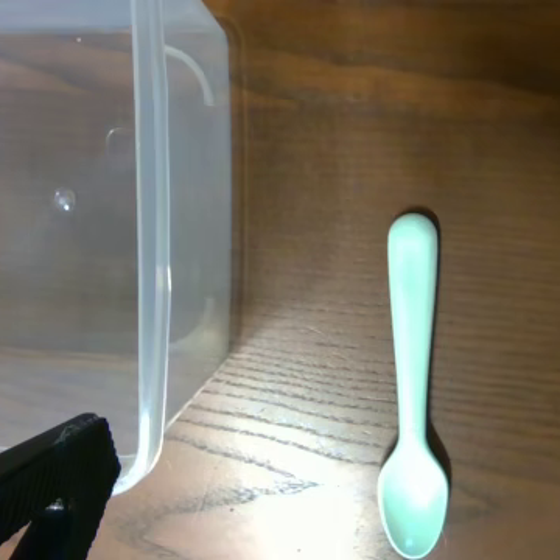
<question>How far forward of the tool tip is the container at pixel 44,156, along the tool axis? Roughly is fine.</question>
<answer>~18 cm.</answer>
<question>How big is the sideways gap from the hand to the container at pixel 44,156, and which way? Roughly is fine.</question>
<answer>15 cm left.</answer>
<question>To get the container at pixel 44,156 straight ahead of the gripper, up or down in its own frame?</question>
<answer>Up.</answer>
